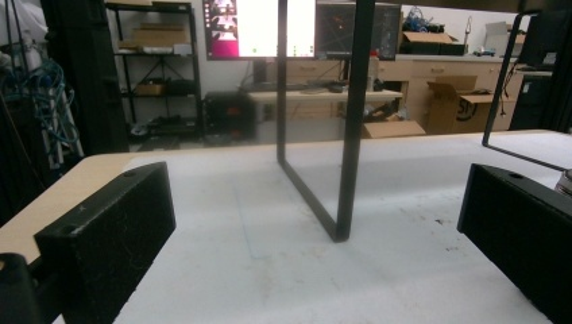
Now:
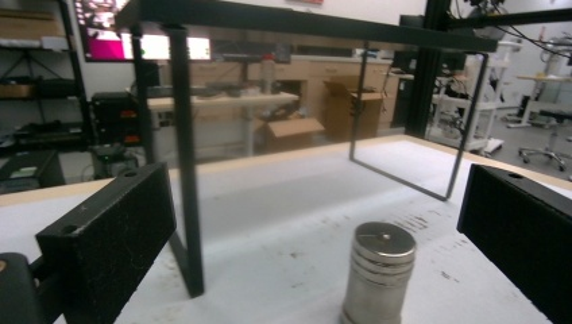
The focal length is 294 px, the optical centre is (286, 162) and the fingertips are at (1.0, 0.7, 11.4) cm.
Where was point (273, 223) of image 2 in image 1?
[407, 191]
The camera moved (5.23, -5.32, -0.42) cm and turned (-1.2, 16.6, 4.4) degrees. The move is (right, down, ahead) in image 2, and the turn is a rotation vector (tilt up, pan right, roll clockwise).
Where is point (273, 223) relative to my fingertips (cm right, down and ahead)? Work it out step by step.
In image 1: (407, 191)
Lens distortion: small
Without the rotation = (407, 191) rotated by (1.2, -16.6, -4.4) degrees = (317, 177)
Disparity in y = 177 - 223 = -46 px
Pixels from centre = 177 - 162 = 15 px
Depth = (focal length * move down - pixels from centre * move ahead) / disparity = (294 * (-5.32) - 15 * (-0.42)) / (-46) = (-1564.08 - (-6.3)) / (-46) = -1557.78 / (-46) = 33.9 cm
Right of the camera = (x - centre x) * depth / focal length = (273 - 286) * 33.9 / 294 = -1.5 cm
Down from the camera = (y - centre y) * depth / focal length = (223 - 162) * 33.9 / 294 = 7.0 cm
Offset = (right, down, depth) - fingertips = (-1.5, 7.0, 33.9) - (1.0, 0.7, 11.4) = (-2.5, 6.3, 22.5) cm
Between the fingers? no
